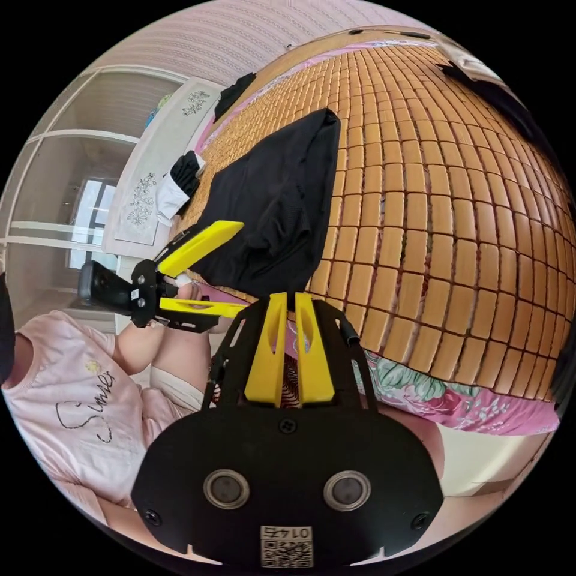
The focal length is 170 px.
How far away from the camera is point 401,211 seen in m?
0.137

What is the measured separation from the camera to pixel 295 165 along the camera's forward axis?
0.211 m

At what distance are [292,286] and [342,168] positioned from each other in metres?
0.174

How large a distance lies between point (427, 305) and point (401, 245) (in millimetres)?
62

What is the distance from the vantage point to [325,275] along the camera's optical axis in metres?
0.195

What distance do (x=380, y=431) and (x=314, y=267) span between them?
18.1 cm

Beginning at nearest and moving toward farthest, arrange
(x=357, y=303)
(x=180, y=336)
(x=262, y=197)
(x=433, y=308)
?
(x=433, y=308) < (x=357, y=303) < (x=262, y=197) < (x=180, y=336)

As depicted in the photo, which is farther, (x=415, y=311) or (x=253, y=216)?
(x=253, y=216)

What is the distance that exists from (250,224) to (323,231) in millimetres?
148

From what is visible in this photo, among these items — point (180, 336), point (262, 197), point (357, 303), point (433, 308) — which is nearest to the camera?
point (433, 308)

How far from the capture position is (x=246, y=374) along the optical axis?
6.6 centimetres

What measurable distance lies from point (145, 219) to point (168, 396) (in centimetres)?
146.4

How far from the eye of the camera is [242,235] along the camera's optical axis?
0.292 m

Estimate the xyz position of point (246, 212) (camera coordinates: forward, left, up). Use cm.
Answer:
(29.2, 8.2, 15.6)

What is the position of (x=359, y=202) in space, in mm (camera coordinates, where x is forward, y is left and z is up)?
(167, -79, 106)

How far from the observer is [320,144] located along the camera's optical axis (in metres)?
0.192

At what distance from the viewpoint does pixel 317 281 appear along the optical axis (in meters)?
0.201

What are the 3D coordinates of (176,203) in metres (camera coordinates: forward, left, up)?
(0.693, 0.596, 0.481)

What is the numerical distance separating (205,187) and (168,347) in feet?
2.150

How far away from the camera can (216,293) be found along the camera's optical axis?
37.6cm

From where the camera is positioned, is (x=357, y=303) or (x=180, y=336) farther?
(x=180, y=336)

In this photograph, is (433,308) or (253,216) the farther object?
(253,216)

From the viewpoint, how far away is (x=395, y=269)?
0.469 feet
